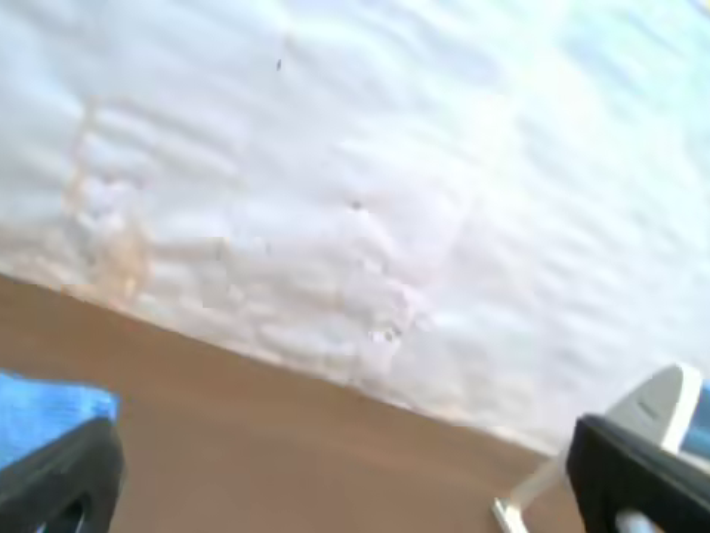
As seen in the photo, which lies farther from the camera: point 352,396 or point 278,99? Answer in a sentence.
Looking at point 352,396 and point 278,99, the one further back is point 352,396.
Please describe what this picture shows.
The picture shows a tilted, blurry view of a rough, stained whitish surface above a plain brown surface, with dark gripper fingers at the lower corners, a patch of blue material at the left, and part of a white and grey object at the right.
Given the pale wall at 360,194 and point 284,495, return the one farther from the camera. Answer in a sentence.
Checking the pale wall at 360,194 against point 284,495, the farther from the camera turns out to be the pale wall at 360,194.
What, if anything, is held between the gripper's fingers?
Nothing is visibly held between the gripper's fingers.
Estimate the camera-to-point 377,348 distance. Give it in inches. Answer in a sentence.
Point 377,348 appears at a camera distance of 26.7 inches.
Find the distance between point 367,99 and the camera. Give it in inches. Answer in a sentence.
The range from the camera to point 367,99 is 22.4 inches.
